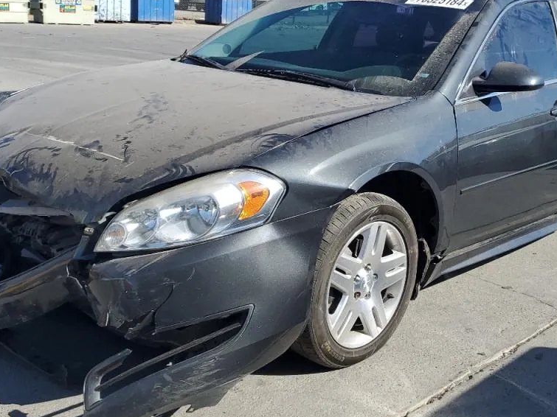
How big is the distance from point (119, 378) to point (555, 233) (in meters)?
3.83

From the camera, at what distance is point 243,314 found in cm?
270

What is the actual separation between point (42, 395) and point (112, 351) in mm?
310

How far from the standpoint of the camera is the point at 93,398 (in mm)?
2525

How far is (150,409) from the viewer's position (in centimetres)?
257

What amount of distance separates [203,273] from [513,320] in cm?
200

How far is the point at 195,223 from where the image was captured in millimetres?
2629

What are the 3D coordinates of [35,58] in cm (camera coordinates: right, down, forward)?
(-474, -294, 1525)

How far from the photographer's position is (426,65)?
3.66m

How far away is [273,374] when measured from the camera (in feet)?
10.7

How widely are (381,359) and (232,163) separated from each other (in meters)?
1.24

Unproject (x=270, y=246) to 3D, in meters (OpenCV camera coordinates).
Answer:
(-0.03, 0.13, 2.72)

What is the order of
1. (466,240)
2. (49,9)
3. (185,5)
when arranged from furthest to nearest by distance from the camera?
(185,5), (49,9), (466,240)

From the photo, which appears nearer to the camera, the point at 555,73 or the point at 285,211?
the point at 285,211

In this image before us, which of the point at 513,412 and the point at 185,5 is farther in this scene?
the point at 185,5

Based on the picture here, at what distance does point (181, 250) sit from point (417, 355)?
55.5 inches

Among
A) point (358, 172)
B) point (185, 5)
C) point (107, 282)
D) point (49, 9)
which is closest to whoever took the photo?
point (107, 282)

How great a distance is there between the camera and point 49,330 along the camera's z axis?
10.3 ft

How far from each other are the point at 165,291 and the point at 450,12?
223cm

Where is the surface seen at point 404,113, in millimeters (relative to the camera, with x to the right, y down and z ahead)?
(550, -416, 3326)

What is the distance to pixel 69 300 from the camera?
2.67m

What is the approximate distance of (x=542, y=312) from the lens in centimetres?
403

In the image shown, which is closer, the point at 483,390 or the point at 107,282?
the point at 107,282
